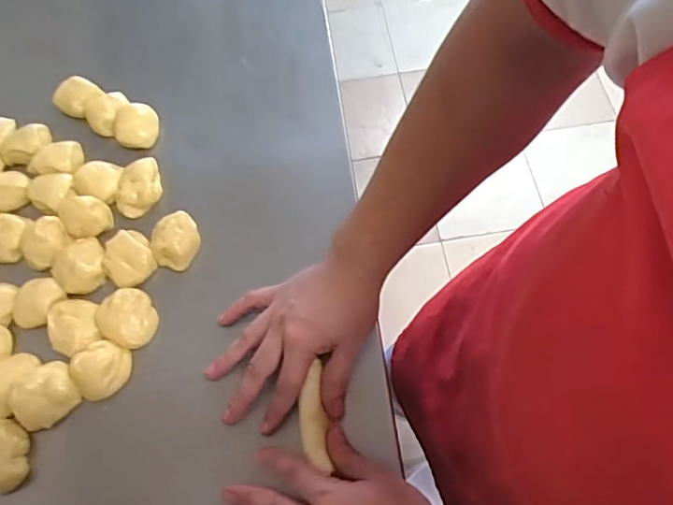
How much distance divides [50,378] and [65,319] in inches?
2.16

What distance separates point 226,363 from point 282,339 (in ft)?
0.228

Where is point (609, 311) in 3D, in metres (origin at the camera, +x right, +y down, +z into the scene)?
(0.135, 0.029, 0.264)

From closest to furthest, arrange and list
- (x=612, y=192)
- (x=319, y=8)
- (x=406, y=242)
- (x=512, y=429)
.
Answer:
1. (x=612, y=192)
2. (x=512, y=429)
3. (x=406, y=242)
4. (x=319, y=8)

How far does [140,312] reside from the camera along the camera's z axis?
1.678 feet

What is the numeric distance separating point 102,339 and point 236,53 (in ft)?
1.258

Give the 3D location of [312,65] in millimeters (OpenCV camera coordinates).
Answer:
(-29, -229, 660)

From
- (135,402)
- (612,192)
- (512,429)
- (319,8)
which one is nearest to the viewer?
(612,192)

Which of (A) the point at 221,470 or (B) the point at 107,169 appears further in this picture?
(B) the point at 107,169

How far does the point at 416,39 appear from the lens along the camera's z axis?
77.83 inches

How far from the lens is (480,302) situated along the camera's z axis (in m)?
0.467

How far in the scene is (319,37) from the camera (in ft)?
2.201

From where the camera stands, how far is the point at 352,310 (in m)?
0.451

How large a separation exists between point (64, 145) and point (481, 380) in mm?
505

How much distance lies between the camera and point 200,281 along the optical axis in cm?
54.3

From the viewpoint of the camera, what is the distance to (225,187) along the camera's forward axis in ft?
1.915

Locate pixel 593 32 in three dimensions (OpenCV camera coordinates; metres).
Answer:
(0.131, -0.112, 0.274)

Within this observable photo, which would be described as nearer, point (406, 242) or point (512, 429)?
point (512, 429)

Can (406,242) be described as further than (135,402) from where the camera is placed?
No

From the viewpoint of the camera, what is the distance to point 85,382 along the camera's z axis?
48.3 cm

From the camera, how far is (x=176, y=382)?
0.504m

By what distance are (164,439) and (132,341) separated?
0.094m

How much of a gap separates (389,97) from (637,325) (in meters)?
1.601
